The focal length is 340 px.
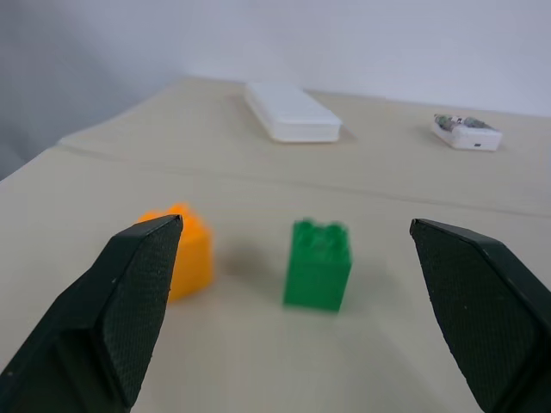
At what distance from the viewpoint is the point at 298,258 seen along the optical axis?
0.529 feet

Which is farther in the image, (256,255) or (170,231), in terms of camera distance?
(256,255)

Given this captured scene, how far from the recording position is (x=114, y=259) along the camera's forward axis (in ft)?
0.223

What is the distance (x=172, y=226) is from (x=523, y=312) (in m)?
0.080

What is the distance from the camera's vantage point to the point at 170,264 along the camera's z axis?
3.51 inches

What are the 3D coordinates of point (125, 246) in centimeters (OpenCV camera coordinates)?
(-3.2, 0.8, 7.1)

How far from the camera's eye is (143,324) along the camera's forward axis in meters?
0.072

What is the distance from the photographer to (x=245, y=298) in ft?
0.553

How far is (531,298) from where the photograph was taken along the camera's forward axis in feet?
0.197

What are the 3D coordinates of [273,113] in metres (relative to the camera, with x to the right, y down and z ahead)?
(-0.003, -0.112, 0.402)

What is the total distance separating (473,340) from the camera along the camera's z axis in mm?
71

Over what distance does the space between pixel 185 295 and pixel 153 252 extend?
0.328 feet

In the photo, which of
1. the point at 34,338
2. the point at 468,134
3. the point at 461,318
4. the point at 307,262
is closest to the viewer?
the point at 34,338

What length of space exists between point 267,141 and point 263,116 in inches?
2.62

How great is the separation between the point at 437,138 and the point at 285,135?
8.24 inches

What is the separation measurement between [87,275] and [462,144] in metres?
0.465

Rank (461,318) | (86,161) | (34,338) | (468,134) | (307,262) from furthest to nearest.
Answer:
(468,134)
(86,161)
(307,262)
(461,318)
(34,338)

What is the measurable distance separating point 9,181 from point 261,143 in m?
0.224

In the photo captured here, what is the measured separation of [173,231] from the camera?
93mm

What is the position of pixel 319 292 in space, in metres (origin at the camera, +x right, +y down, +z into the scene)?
(0.021, 0.041, 0.166)

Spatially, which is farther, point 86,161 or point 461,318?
point 86,161

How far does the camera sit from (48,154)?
303 millimetres

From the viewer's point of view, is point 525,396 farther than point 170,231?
No
